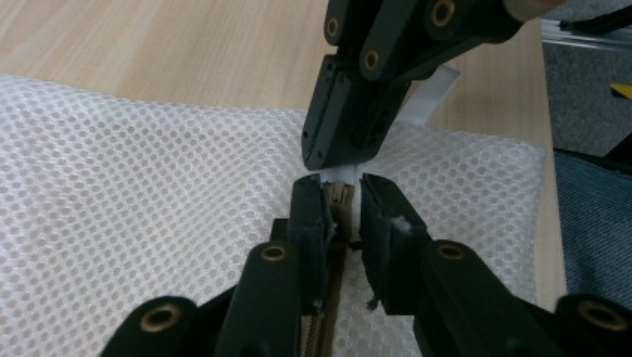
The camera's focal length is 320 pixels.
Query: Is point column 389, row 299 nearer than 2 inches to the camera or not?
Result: no
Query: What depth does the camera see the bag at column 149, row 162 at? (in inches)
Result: 5.2 inches
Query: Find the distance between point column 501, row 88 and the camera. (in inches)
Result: 5.5 inches
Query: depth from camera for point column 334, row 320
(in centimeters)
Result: 8.9 centimeters
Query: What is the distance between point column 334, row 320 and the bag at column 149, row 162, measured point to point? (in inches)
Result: 3.8 inches
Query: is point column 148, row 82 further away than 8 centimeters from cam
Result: yes
